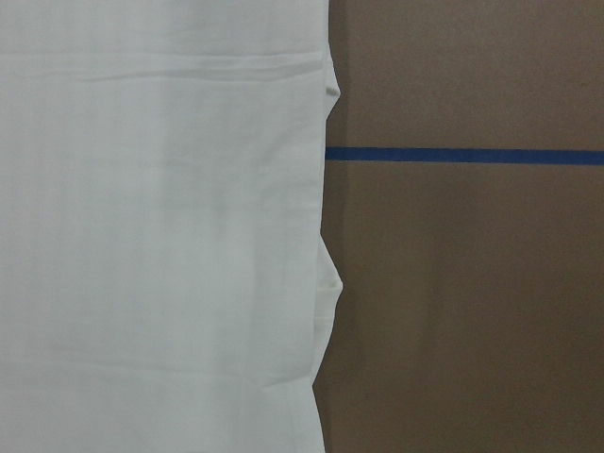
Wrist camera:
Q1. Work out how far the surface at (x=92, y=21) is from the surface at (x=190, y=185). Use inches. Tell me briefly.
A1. Straight line: 6.4 inches.

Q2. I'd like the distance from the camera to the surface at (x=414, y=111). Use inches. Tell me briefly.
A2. Looks like 12.7 inches.

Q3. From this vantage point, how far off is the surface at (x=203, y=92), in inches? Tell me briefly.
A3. 13.5 inches from the camera.

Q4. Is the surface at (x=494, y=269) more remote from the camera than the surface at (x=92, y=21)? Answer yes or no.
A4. No

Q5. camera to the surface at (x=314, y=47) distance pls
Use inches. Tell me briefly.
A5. 13.0 inches, roughly.

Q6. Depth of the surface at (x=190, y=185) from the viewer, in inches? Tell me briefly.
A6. 13.3 inches or so.

